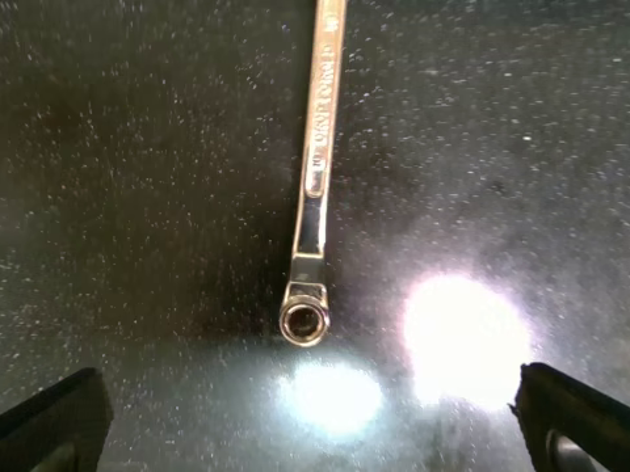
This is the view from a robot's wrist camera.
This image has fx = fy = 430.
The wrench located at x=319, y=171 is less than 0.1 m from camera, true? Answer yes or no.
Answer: No
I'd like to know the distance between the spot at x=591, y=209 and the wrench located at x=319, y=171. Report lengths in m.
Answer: ~0.117 m
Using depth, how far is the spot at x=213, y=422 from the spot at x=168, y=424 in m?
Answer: ~0.018 m
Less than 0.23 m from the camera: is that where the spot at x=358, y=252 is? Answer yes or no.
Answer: Yes
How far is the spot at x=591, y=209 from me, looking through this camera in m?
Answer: ~0.182 m
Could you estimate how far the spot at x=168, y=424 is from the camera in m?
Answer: ~0.174 m
